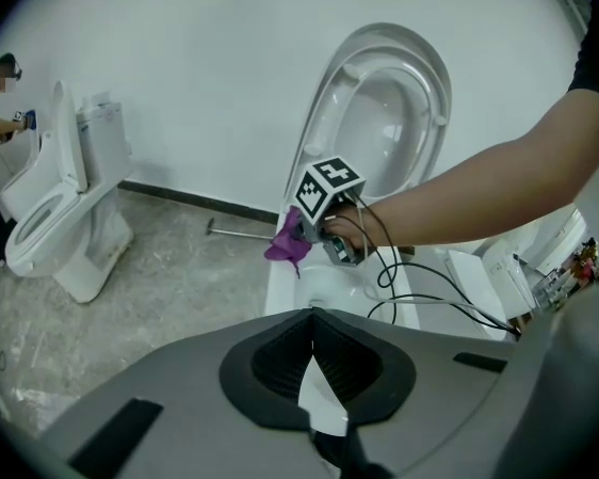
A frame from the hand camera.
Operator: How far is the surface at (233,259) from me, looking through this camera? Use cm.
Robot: 81.7 cm
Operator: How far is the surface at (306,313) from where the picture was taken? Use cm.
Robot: 10.4 cm
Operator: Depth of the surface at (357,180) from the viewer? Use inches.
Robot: 8.2 in
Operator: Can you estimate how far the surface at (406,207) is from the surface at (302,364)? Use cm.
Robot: 19.8 cm
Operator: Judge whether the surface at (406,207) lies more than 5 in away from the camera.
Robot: yes
